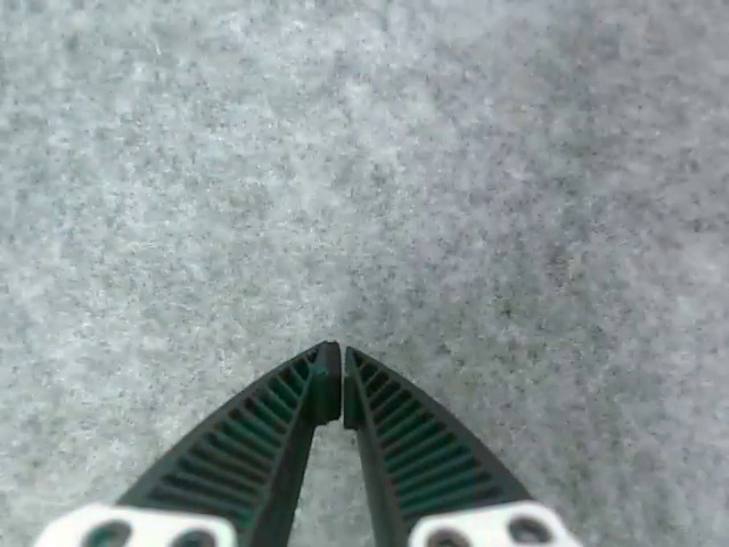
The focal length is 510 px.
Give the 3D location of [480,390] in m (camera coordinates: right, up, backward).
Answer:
(0.027, -0.031, -0.135)

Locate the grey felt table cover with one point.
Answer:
[514,171]

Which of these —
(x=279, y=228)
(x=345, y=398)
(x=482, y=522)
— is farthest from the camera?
(x=279, y=228)

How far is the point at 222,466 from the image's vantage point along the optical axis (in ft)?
0.29

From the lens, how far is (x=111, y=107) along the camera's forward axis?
0.14 meters

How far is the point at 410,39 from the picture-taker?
142 mm

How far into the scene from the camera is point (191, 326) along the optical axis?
139 mm

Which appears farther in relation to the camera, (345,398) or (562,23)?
(562,23)

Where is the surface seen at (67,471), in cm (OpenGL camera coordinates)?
(-8.2, -5.2, -13.6)

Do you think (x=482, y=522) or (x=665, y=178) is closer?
(x=482, y=522)

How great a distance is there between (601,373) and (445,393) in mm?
41

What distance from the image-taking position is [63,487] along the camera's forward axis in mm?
136

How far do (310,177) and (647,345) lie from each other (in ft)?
0.33

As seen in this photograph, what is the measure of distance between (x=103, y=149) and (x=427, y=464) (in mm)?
121

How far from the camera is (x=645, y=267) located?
138mm

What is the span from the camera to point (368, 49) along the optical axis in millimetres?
143

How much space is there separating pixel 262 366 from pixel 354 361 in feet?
0.10

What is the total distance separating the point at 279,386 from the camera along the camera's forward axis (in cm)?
11.2
